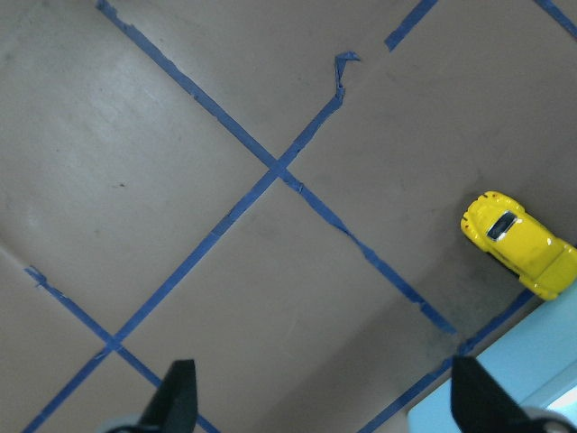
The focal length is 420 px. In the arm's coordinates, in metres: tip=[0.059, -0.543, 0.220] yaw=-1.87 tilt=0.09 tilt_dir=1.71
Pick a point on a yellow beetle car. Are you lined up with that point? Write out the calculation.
Yellow beetle car: pixel (498, 225)
Spot straight below the gripper: (323, 248)
Gap right in the picture: about 0.139 m
Gap up in the picture: about 0.026 m
Picture right, in the arm's axes = (cos(yaw), sin(yaw)) = (cos(-1.87), sin(-1.87)) = (-0.295, -0.956)
Picture up, in the arm's axes = (-sin(yaw), cos(yaw)) = (0.956, -0.295)
Move = gap right * picture right + gap up * picture up = 0.139 * (-0.295, -0.956) + 0.026 * (0.956, -0.295) = (-0.016, -0.141) m
Goal = tip + move = (0.059, -0.543) + (-0.016, -0.141) = (0.043, -0.684) m
Length of the move = sqrt((-0.016)^2 + (-0.141)^2) = 0.142 m
Lined up (within 0.02 m)? 0.142 >= 0.02, so no
